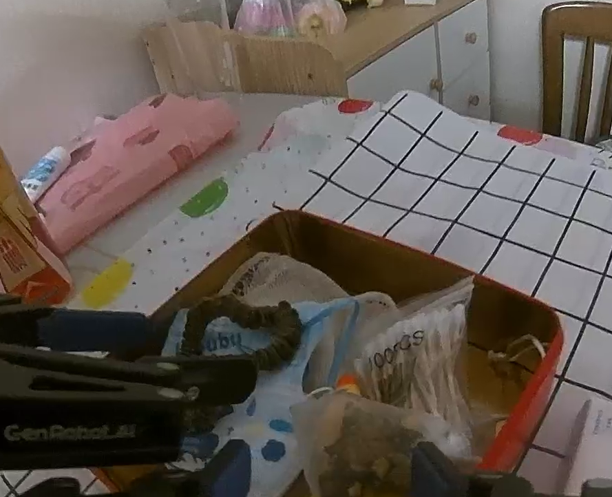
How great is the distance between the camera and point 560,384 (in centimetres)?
25.1

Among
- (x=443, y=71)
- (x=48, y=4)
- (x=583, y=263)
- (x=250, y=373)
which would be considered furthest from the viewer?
(x=443, y=71)

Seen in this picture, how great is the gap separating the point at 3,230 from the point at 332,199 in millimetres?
262

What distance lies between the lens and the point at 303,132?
0.516m

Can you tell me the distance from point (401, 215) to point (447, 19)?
23.14 inches

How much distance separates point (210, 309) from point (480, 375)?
5.79 inches

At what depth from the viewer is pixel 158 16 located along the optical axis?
75.8 centimetres

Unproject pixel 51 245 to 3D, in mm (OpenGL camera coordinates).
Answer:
(-209, 9, -388)

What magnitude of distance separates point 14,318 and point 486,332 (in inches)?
9.03

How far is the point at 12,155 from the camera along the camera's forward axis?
0.629 meters

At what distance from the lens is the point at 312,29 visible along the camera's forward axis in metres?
0.692

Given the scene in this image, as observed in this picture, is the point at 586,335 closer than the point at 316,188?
Yes

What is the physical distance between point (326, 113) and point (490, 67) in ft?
2.303

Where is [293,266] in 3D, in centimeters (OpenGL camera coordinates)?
(-0.7, -1.0, -29.5)

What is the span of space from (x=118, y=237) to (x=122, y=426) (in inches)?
14.37

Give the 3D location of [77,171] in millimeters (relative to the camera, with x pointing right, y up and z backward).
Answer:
(-281, 104, -589)

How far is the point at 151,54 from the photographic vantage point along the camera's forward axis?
2.439 feet

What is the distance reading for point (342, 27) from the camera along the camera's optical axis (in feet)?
2.421

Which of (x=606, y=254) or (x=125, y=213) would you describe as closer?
(x=606, y=254)

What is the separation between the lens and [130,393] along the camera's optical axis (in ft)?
0.406

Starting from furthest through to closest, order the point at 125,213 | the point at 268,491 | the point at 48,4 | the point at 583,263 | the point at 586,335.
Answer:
the point at 48,4 > the point at 125,213 > the point at 583,263 > the point at 586,335 > the point at 268,491

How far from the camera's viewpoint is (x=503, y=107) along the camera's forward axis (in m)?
1.115
